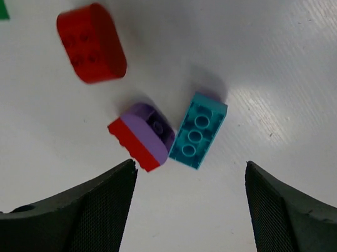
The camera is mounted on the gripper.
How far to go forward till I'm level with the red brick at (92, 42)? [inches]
The red brick at (92, 42): 3.9 in.
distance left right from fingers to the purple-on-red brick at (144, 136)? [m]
Best guess: 0.048 m left.
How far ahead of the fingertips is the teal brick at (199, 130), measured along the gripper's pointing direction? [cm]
5.8 cm.
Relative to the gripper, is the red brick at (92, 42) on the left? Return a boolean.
True
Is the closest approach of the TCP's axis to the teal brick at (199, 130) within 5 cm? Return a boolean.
True
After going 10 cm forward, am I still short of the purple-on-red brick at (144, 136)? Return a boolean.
False
